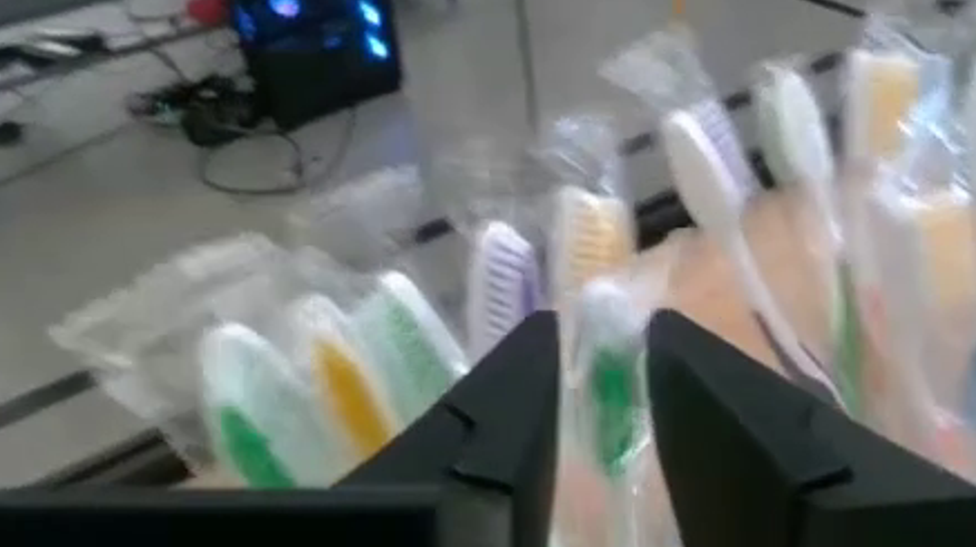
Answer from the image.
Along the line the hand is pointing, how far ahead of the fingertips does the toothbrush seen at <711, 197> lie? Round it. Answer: about 6 centimeters
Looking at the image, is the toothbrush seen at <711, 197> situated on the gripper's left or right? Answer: right
